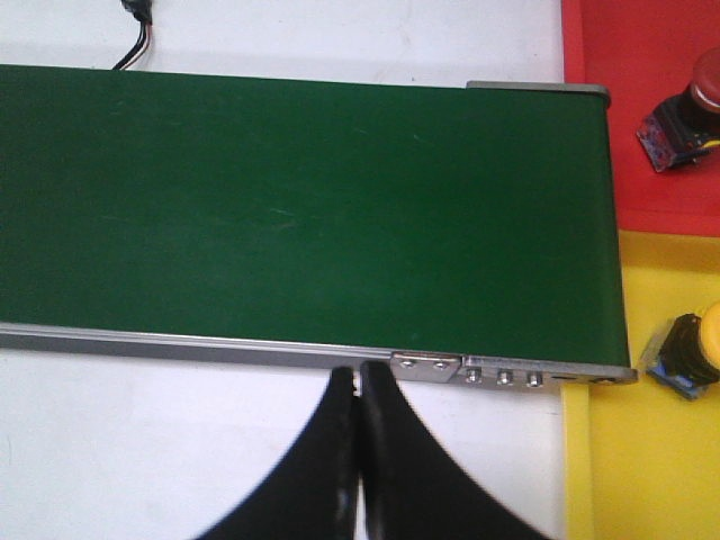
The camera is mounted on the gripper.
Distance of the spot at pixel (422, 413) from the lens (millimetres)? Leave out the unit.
318
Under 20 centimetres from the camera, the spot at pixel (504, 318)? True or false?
False.
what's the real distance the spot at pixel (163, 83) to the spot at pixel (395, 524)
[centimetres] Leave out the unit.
30.5
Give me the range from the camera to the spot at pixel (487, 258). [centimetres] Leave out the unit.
27.7
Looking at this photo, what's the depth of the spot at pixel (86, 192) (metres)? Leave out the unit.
0.294
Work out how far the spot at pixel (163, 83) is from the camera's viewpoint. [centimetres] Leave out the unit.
31.6
